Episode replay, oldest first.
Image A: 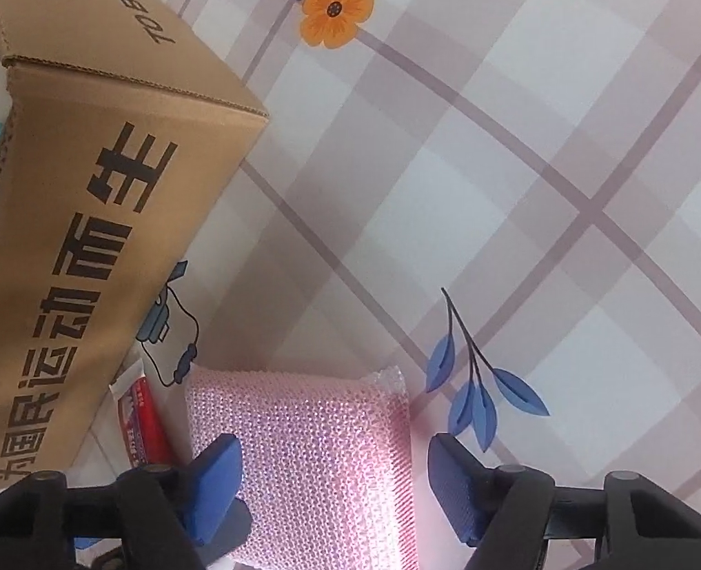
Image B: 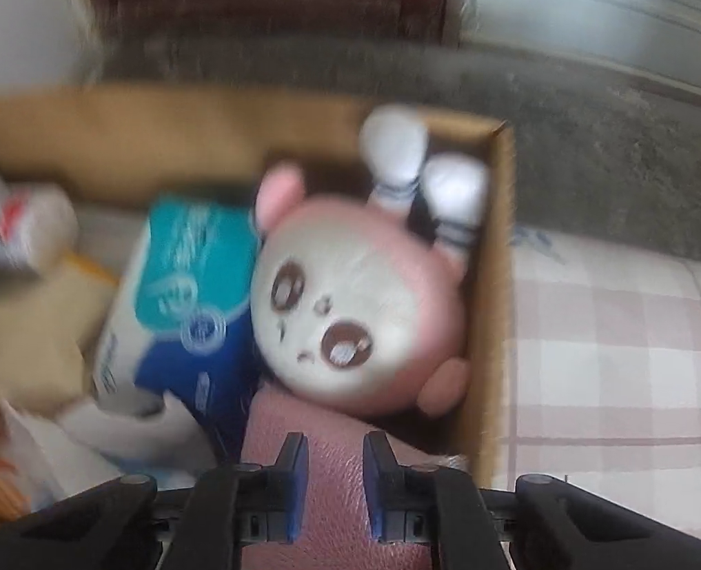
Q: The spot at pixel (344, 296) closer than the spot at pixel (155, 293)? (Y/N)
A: Y
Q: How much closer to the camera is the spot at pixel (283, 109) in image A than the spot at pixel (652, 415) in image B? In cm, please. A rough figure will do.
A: 6 cm
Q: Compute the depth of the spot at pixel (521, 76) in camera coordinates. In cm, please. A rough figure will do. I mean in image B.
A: 98 cm
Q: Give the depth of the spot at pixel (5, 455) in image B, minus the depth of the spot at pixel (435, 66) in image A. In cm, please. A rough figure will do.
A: 4 cm
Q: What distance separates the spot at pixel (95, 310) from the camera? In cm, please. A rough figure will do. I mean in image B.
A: 23 cm
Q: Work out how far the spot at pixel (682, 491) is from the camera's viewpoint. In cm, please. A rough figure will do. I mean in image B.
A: 22 cm
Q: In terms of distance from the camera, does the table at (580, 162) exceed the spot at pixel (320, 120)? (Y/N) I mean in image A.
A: N
